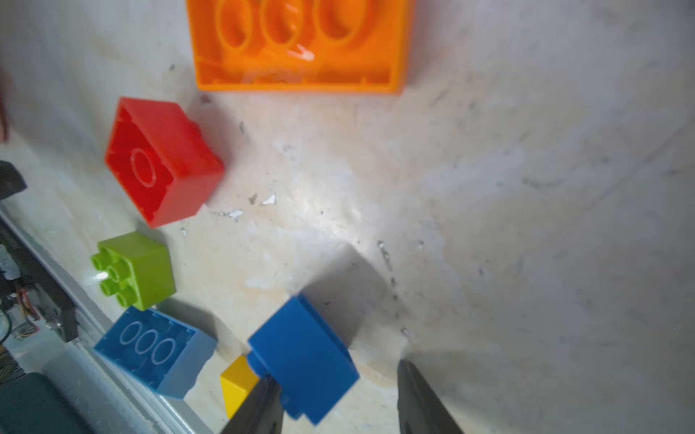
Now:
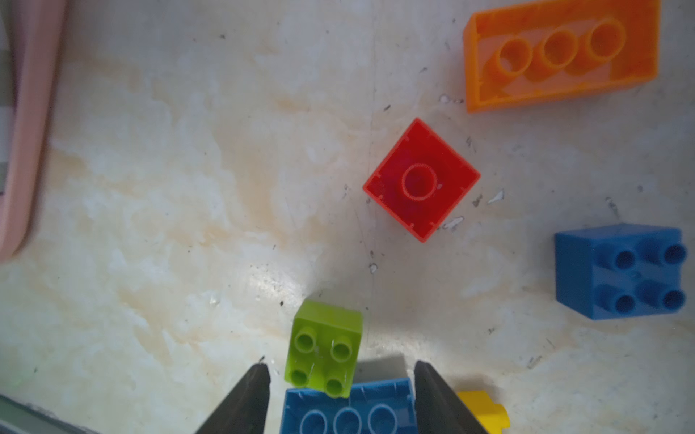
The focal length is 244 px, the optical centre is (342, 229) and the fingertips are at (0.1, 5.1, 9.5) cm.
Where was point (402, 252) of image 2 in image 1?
[201, 227]
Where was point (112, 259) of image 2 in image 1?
[47, 164]
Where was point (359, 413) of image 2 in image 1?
[157, 337]
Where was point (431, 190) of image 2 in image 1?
[152, 180]
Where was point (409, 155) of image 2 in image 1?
[130, 138]
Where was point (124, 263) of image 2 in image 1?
[52, 170]
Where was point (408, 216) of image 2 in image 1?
[140, 199]
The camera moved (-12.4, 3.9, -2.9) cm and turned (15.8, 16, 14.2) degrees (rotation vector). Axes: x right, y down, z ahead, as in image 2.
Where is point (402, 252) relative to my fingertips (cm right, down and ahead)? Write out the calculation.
Match in image 1: (201, 227)
Lens distortion: small
Corrected for the turn = (201, 227) rotated by (-15.8, -16, -14.2) degrees = (90, 362)
Shift in x = 90 − 402 = -312 px
Pixels from centre = 90 − 342 = -252 px
Depth = (focal length × move right − pixels from centre × move ahead) / shift = (244 × (-12.4) − (-252) × (-2.9)) / (-312) = (-3025.6 − 730.8) / (-312) = -3756.4 / (-312) = 12.0 cm
Right of the camera = (x − centre x) × depth / focal length = (402 − 342) × 12.0 / 244 = 3.0 cm
Down from the camera = (y − centre y) × depth / focal length = (252 − 229) × 12.0 / 244 = 1.1 cm
Offset = (right, down, depth) − fingertips = (3.0, 1.1, 12.0) − (0.1, 5.1, 9.5) = (2.9, -4.0, 2.5) cm
Would closing now pinch that exact spot? no
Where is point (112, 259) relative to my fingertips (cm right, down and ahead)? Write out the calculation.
Match in image 1: (47, 164)
Lens distortion: small
Corrected for the turn = (47, 164) rotated by (-15.8, -16, -14.2) degrees = (-223, 345)
Shift in x = -223 − 112 = -335 px
Pixels from centre = -223 − 342 = -565 px
Depth = (focal length × move right − pixels from centre × move ahead) / shift = (244 × (-12.4) − (-565) × (-2.9)) / (-335) = (-3025.6 − 1638.5) / (-335) = -4664.1 / (-335) = 13.9 cm
Right of the camera = (x − centre x) × depth / focal length = (112 − 342) × 13.9 / 244 = -13.1 cm
Down from the camera = (y − centre y) × depth / focal length = (259 − 229) × 13.9 / 244 = 1.7 cm
Offset = (right, down, depth) − fingertips = (-13.1, 1.7, 13.9) − (0.1, 5.1, 9.5) = (-13.2, -3.4, 4.4) cm
Would closing now pinch that exact spot? no
